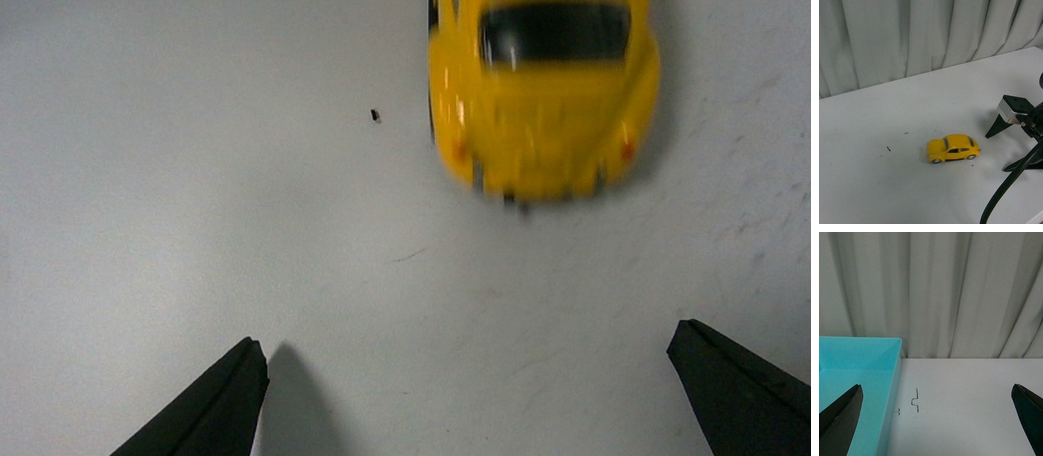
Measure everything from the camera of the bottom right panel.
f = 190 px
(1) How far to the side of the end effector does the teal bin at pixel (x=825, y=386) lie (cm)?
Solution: left: 23.9
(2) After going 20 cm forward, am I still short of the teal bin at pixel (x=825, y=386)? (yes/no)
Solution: Yes.
